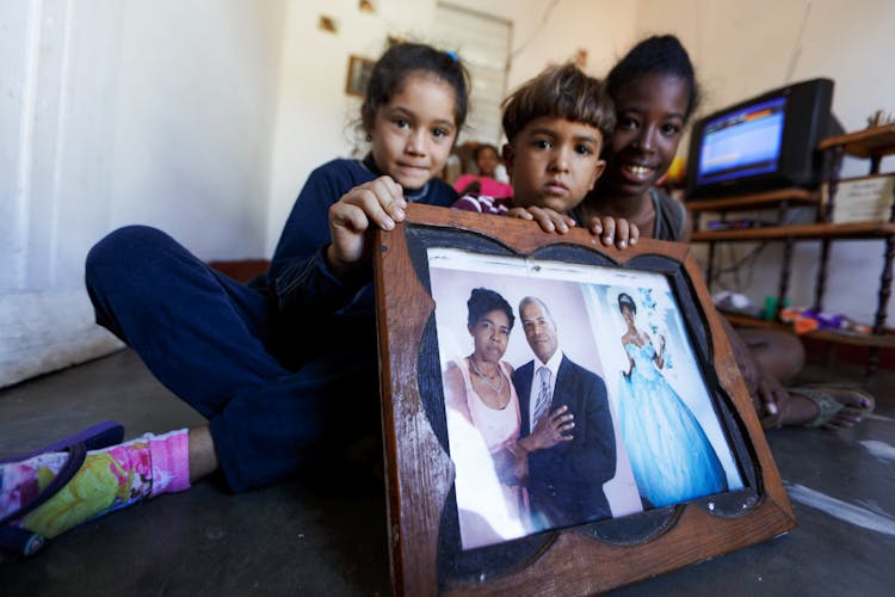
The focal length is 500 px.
The breadth of the framed photograph at (560, 412) is about 46.0 cm.
The flip flop sandal at (831, 401) is roughly 7.6 cm across.
